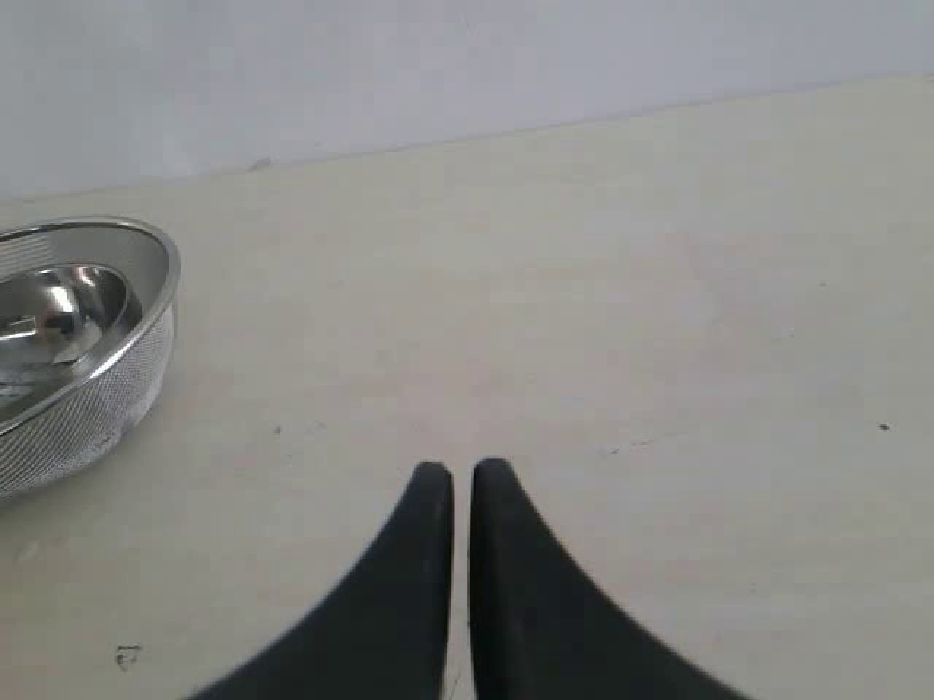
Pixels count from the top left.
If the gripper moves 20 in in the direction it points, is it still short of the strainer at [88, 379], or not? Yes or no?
No.
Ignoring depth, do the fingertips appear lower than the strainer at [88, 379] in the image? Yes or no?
Yes.
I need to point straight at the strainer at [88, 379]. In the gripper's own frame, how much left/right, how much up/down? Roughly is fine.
0.16 m to the left and 0.06 m down.
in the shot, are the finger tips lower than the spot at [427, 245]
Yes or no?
Yes.
